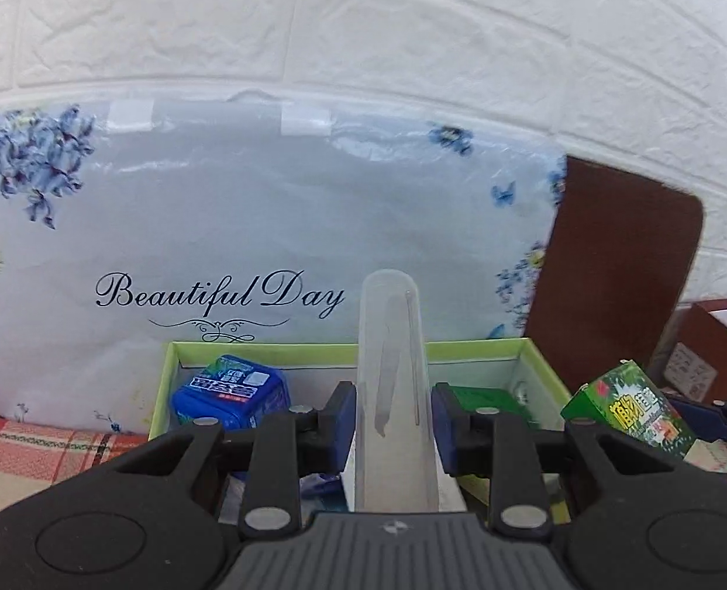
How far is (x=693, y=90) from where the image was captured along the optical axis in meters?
0.287

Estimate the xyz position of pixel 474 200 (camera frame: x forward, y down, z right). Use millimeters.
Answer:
(278, -63, 73)

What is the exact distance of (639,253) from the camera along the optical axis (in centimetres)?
33.4

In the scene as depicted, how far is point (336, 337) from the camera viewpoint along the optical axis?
1.005ft

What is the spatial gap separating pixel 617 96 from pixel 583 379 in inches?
10.84

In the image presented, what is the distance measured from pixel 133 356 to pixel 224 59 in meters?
0.212

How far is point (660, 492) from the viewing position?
2.25 inches

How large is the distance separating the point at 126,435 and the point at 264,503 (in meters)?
0.318

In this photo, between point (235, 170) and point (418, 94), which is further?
point (418, 94)

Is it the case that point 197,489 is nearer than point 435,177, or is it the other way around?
point 197,489

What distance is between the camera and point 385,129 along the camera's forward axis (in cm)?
24.8

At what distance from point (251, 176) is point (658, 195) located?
1.092 ft

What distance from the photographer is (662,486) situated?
0.193ft

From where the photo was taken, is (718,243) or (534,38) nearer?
(534,38)

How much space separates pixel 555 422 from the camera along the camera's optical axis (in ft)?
0.944

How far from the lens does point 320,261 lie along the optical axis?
277 mm

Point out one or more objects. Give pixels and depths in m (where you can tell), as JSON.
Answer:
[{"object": "red plaid cloth", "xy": [21, 452]}, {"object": "blue pack", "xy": [231, 394], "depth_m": 0.237}, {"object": "long translucent plastic case", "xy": [392, 353], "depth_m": 0.155}, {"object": "light-green tray", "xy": [343, 348], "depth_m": 0.306}]

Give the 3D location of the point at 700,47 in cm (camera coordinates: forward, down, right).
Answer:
(26.5, -23.5, 31.3)
